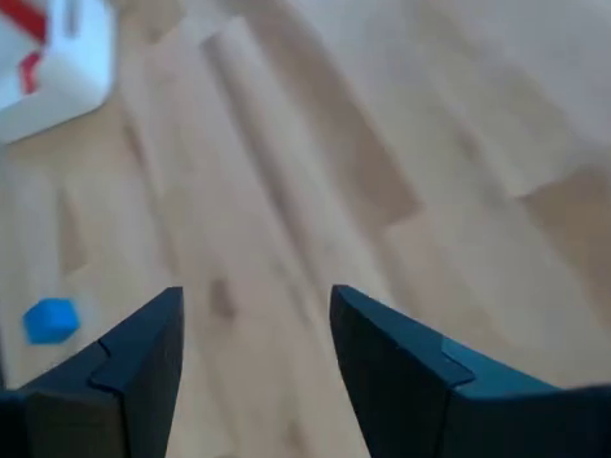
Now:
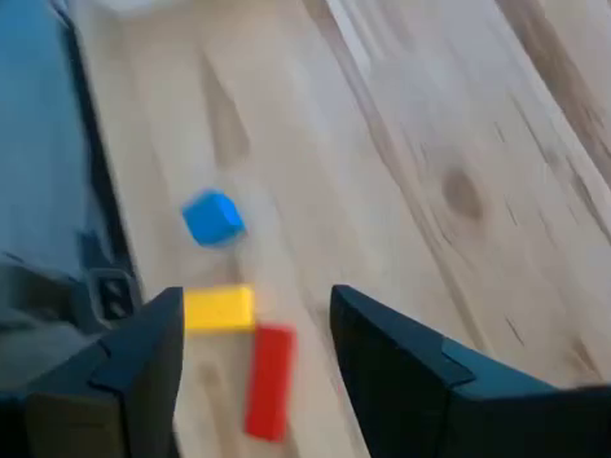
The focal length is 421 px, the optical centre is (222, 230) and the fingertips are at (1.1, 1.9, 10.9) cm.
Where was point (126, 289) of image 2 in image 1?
out of view
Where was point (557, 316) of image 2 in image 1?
[283, 400]
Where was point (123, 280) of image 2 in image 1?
out of view
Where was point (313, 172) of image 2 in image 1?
[126, 279]
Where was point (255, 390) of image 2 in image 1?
out of view
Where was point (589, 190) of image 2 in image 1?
[299, 295]
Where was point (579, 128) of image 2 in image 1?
[296, 246]
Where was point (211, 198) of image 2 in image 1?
[49, 304]
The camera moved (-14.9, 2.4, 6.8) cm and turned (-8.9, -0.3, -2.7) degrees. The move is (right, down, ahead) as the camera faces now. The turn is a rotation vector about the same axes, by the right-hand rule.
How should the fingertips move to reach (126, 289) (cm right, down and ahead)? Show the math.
Same point in image 1: out of view, so can't triangulate
Depth by eye ≈ 34.3 cm
Right of the camera = (x − centre x) × depth ÷ focal length = (126 − 222) × 34.3 ÷ 421 = -7.8 cm
Down from the camera = (y − centre y) × depth ÷ focal length = (289 − 230) × 34.3 ÷ 421 = 4.8 cm
From the fingertips = (right, down, depth) − fingertips = (-7.8, 4.8, 34.3) − (1.1, 1.9, 10.9) = (-8.9, 2.9, 23.4) cm
Between the fingers? no
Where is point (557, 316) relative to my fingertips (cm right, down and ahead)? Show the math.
Same point in image 1: (283, 400)
Lens distortion: small
Corrected for the turn = (283, 400) rotated by (8.9, 0.3, 2.7) degrees = (276, 331)
Parallax in x = 276 − 557 = -281 px
Pixels from centre = 276 − 222 = 54 px
Depth = (focal length × move right − pixels from centre × move ahead) ÷ parallax = (421 × (-14.9) − 54 × 6.8) ÷ (-281) = (-6272.9 − 367.2) ÷ (-281) = -6640.1 ÷ (-281) = 23.6 cm
Right of the camera ≈ 19.0 cm
Down from the camera ≈ 4.9 cm
From the fingertips = (right, down, depth) − fingertips = (19.0, 4.9, 23.6) − (1.1, 1.9, 10.9) = (17.9, 3.0, 12.7) cm
Between the fingers? no
